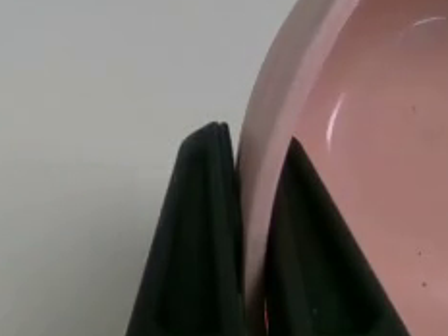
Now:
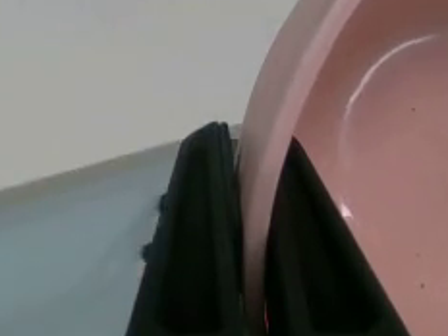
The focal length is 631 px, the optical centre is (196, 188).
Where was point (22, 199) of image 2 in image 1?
out of view
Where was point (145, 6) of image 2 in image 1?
hidden
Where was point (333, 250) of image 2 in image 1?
on the gripper
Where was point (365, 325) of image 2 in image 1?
on the gripper
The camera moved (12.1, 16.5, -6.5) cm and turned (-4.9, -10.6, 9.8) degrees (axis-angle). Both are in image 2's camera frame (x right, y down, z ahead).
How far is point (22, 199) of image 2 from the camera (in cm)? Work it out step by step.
Match in image 1: out of view, so can't triangulate
Depth by eye: about 35.1 cm
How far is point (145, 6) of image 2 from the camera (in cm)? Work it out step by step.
Match in image 1: hidden, so can't triangulate
Depth by eye: about 45.9 cm
